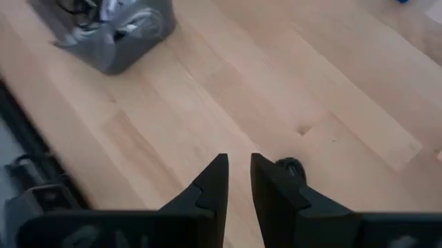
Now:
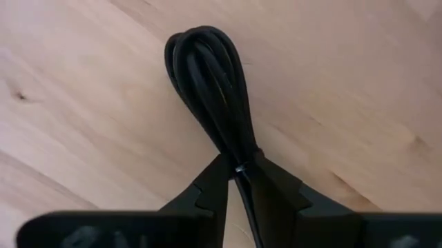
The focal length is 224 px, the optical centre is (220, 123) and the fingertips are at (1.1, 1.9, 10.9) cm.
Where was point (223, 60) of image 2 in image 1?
[297, 168]
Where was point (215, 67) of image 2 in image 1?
[294, 170]
